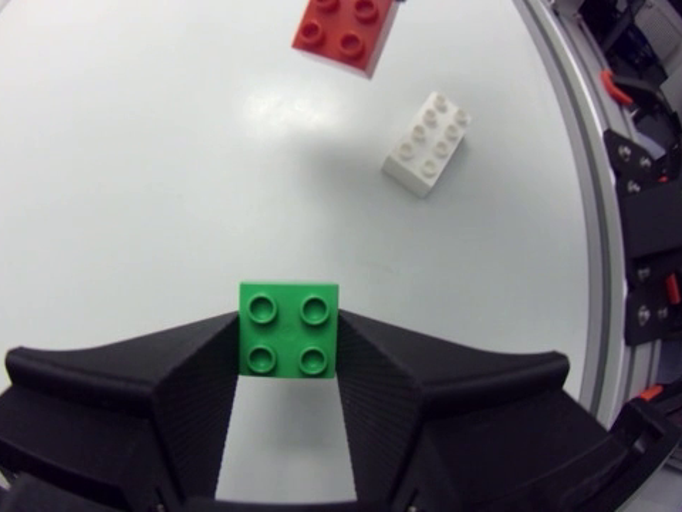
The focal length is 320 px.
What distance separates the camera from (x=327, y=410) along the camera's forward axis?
6.54 inches

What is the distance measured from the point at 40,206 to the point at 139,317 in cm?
13.0

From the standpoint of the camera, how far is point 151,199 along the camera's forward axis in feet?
0.573

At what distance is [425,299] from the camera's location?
18.2cm

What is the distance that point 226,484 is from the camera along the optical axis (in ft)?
0.495

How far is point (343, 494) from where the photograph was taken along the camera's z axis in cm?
15.8

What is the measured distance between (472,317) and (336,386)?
0.089 metres

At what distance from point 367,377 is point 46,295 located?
0.740 feet

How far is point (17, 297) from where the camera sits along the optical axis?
150 mm

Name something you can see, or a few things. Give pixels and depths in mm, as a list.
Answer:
- green duplo brick (290, 327): 103 mm

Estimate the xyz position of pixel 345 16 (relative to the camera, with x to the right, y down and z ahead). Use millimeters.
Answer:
(6, -87, 96)

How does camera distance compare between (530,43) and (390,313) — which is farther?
(530,43)

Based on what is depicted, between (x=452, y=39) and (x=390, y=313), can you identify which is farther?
(x=452, y=39)

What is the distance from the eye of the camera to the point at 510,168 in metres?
0.204

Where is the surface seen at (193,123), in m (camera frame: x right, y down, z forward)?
(-0.096, -0.089, 0.186)

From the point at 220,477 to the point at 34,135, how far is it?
1.020 ft

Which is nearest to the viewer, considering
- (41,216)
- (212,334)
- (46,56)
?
(212,334)

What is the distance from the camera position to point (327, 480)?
159 millimetres
